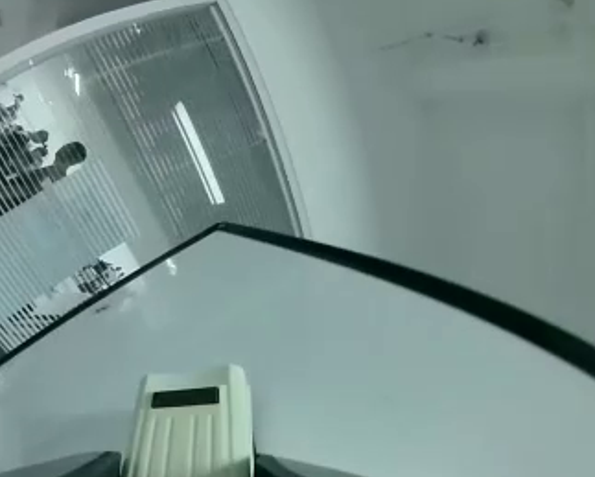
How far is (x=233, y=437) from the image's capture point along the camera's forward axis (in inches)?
3.19

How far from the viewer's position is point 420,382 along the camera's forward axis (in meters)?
0.13

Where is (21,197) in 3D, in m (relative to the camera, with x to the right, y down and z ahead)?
(-0.869, -0.210, 0.653)

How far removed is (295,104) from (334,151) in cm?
30.9

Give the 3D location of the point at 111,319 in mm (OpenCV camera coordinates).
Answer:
(-194, 79, 242)

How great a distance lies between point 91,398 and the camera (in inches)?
5.64

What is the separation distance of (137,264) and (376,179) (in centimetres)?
139.7

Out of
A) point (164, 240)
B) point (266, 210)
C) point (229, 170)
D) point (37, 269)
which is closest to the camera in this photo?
point (37, 269)

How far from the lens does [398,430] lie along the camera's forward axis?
11.2 cm

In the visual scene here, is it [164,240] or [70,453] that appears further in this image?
[164,240]

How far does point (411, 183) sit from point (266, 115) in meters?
1.17

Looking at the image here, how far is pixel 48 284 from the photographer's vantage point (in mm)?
717

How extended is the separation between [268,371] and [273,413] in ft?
0.10

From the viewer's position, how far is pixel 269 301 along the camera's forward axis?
0.22 meters

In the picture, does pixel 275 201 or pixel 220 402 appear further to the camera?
pixel 275 201

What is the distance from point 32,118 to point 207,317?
101.5 centimetres

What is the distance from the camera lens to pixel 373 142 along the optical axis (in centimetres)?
170.6

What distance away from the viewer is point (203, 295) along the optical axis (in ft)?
0.81

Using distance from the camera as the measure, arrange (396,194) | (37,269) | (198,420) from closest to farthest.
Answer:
(198,420) < (37,269) < (396,194)

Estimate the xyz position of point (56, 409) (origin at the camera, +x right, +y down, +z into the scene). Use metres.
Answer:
(-0.183, 0.127, 0.132)

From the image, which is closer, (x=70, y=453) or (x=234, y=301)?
(x=70, y=453)

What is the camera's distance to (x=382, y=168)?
1.78 meters

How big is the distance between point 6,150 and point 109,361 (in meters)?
0.97
